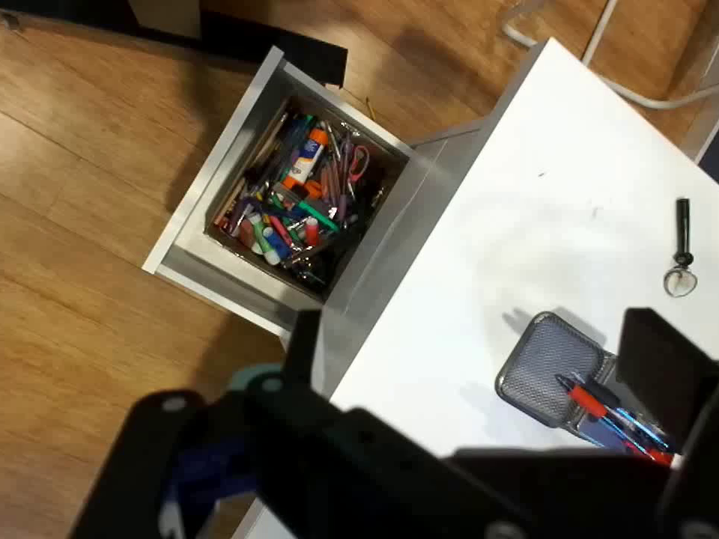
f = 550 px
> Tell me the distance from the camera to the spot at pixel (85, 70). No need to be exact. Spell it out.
Forty-one inches.
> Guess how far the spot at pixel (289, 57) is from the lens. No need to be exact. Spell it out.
Forty inches.
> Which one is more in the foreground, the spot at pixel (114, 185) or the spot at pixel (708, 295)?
The spot at pixel (708, 295).
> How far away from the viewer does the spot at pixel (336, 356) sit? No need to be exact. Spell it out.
Twenty-two inches.
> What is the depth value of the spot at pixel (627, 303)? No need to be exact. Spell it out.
Twenty-two inches.
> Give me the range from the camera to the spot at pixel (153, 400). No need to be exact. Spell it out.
Four inches.
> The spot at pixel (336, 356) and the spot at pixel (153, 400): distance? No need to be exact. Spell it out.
Seventeen inches.
